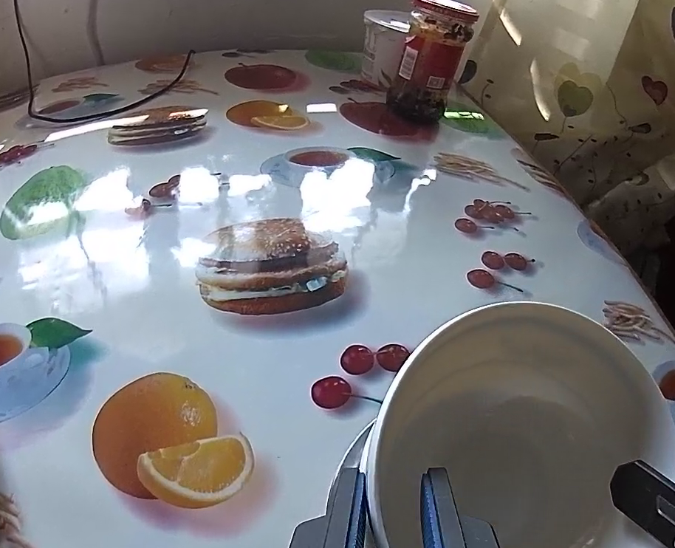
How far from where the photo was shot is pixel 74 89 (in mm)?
452

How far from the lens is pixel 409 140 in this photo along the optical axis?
43.2cm

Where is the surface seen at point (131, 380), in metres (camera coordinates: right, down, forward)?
(-0.108, 0.050, 0.212)

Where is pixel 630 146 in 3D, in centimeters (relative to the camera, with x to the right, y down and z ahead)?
(42.4, -21.5, 56.2)

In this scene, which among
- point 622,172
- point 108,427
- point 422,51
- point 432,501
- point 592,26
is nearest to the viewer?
point 432,501

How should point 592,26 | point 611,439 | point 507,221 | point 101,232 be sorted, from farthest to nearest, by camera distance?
point 592,26
point 507,221
point 101,232
point 611,439

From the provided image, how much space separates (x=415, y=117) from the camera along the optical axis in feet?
1.513

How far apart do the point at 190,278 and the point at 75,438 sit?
0.381 ft

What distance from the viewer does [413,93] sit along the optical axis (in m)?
0.443

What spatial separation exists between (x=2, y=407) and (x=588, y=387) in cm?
27.8

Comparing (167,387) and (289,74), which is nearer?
(167,387)

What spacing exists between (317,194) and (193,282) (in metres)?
0.122

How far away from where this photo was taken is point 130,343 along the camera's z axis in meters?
0.228

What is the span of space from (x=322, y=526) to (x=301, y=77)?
0.520m

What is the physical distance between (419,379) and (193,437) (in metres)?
0.123

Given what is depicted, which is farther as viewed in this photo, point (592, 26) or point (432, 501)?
point (592, 26)

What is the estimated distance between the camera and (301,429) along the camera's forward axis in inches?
8.21

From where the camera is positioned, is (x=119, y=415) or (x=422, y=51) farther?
(x=422, y=51)

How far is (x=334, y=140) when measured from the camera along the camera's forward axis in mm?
405

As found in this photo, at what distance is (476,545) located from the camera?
0.076m

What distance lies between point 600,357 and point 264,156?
306mm

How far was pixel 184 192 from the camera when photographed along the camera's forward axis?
0.323 metres

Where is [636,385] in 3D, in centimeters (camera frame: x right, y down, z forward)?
(10.5, 3.5, 13.1)
